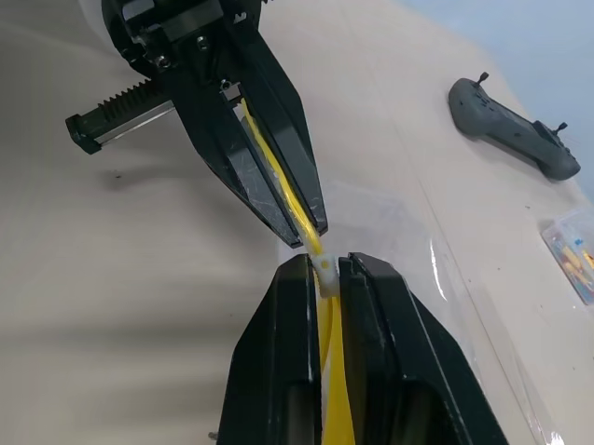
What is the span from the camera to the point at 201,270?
174 mm

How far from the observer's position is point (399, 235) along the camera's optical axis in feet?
0.886

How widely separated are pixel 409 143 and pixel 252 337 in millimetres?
335

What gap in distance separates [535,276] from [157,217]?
1.151ft

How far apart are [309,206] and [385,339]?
5.8cm

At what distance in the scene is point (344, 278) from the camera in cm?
8.1

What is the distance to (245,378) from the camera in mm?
61

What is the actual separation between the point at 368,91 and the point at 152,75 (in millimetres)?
285

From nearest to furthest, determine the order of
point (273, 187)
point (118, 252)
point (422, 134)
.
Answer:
1. point (273, 187)
2. point (118, 252)
3. point (422, 134)

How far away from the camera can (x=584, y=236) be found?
0.428 metres

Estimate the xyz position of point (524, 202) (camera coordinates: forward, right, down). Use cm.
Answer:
(43.1, 26.8, -2.4)

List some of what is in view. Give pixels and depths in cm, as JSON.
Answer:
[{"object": "small white zip slider", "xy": [324, 265], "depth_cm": 9.3}]

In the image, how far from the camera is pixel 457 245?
1.012 ft

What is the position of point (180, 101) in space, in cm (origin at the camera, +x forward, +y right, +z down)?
(12.2, -3.9, -4.0)

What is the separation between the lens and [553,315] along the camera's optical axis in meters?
0.329

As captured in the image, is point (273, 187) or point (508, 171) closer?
point (273, 187)

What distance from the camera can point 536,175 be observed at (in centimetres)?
50.1

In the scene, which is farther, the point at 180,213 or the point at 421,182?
the point at 421,182
